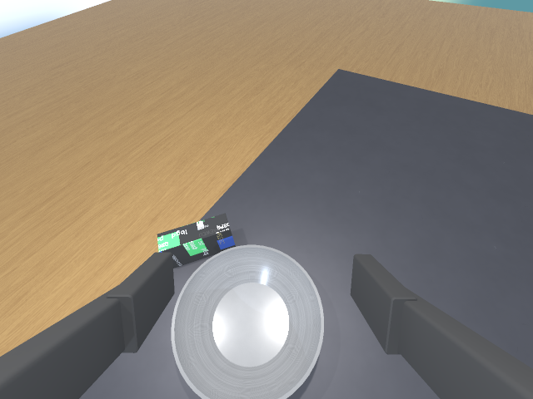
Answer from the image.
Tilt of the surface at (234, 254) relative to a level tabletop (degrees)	61 degrees
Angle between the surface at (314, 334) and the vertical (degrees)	31 degrees
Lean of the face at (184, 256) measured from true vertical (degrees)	0 degrees
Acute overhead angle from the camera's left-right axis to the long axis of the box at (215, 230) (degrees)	20 degrees
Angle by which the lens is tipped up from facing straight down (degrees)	37 degrees
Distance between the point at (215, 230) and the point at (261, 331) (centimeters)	18.0 cm
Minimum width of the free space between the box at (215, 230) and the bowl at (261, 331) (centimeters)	2.6 cm
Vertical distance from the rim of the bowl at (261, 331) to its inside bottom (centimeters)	5.4 cm
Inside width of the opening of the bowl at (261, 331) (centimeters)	21.2 cm
